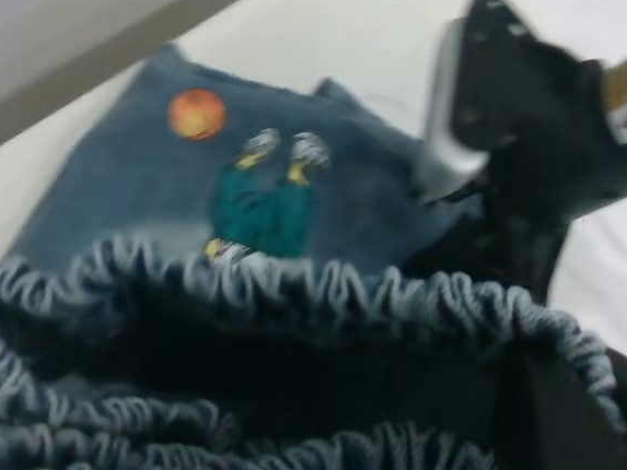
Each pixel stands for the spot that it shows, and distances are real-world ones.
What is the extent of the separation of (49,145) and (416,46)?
278 millimetres

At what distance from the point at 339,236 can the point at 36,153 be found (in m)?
0.177

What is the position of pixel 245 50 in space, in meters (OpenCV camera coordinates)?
(-0.045, -0.123, 0.447)

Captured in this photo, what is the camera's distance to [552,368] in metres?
0.112

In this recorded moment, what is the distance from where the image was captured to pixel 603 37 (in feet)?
1.969

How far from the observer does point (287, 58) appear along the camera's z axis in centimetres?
45.7

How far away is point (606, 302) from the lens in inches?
18.91

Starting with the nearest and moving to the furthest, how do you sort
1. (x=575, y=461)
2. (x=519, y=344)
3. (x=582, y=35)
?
(x=575, y=461), (x=519, y=344), (x=582, y=35)

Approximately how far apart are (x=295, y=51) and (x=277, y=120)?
2.58 inches

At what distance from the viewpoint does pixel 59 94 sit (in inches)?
18.43

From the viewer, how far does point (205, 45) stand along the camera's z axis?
0.437 metres

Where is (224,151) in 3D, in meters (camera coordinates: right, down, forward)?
(-0.054, -0.051, 0.407)

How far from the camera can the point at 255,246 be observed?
38.8 centimetres

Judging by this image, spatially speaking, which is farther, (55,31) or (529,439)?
(55,31)

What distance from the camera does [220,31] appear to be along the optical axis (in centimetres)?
44.7

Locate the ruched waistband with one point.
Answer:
[280, 281]

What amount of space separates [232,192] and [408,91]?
16.7cm

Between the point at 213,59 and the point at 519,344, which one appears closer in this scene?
the point at 519,344
